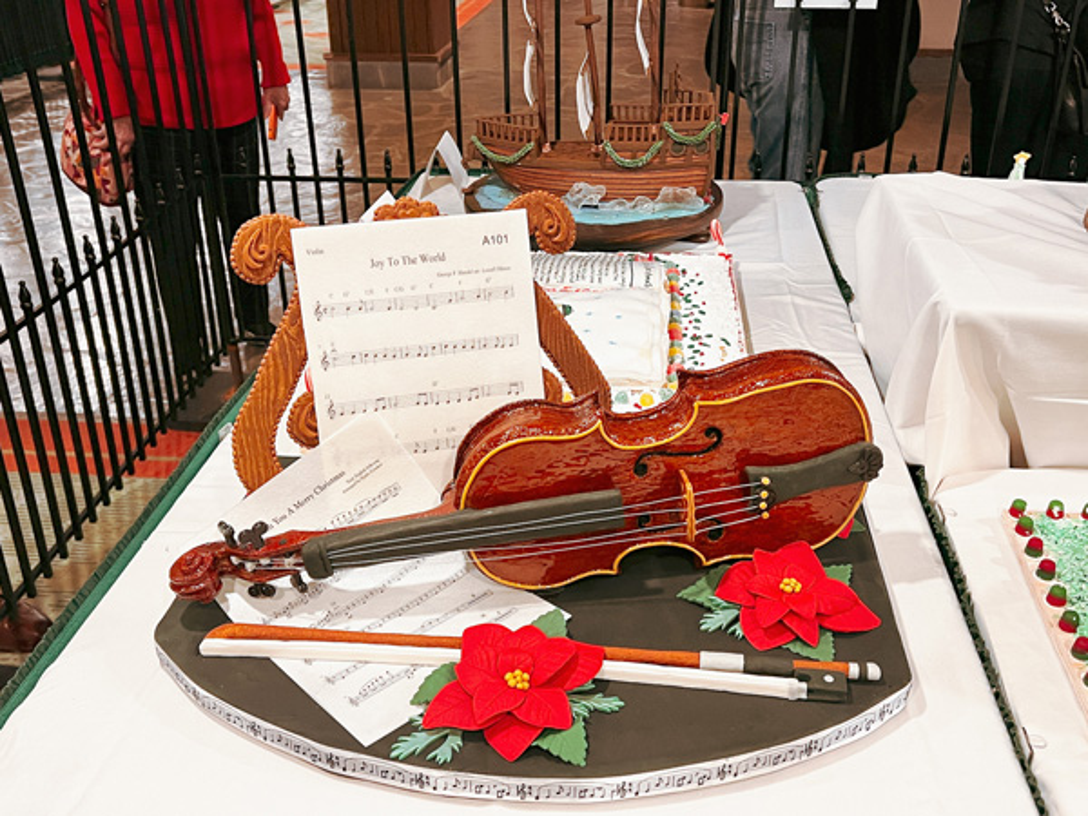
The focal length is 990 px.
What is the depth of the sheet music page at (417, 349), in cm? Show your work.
Endpoints: (438, 216), (439, 490)
Real size ≈ 28.1 cm
Size in the image = √((439 − 438)² + (490 − 216)²) = 274 px
Depth = focal length × real size / size in the image = 990 × 28.1 / 274 = 101.5 cm
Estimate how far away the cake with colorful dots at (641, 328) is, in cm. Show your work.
Endpoints: (534, 277), (737, 277)
Real size ≈ 33.2 cm
Size in the image = 737 − 534 = 203 px
Depth = focal length × real size / size in the image = 990 × 33.2 / 203 = 161.9 cm
